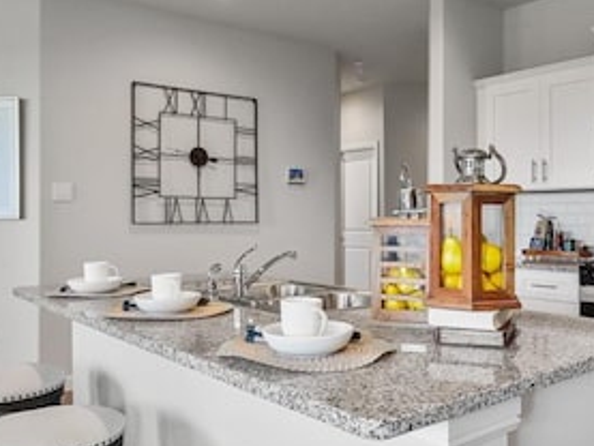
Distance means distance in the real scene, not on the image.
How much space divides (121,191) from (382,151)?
380 cm

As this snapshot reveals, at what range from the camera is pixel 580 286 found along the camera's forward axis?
134 inches

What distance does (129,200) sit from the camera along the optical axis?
15.5 feet

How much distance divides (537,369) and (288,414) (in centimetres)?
63

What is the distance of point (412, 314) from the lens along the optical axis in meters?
1.59

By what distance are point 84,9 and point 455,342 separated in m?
4.06

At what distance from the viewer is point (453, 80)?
428cm

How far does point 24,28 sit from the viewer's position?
442 cm

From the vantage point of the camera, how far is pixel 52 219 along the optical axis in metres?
4.46

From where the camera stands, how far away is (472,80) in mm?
4378

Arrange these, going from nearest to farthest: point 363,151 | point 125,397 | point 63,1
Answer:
point 125,397 → point 63,1 → point 363,151

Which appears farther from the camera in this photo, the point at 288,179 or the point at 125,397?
the point at 288,179

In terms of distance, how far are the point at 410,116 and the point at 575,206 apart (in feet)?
12.8

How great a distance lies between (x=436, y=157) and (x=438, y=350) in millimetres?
3149

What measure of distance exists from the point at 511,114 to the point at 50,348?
3441 mm

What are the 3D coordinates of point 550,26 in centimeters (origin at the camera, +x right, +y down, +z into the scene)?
(177, -137, 428)

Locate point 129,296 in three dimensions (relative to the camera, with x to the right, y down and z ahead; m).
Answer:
(-0.56, 0.25, 2.28)

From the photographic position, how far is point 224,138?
16.9 feet

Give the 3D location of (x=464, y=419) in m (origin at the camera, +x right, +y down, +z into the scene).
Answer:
(0.29, 0.33, 1.07)

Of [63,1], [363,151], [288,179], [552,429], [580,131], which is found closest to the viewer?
[552,429]

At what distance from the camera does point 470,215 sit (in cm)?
131

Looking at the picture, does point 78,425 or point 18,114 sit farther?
point 18,114

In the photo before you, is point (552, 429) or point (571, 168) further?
point (571, 168)
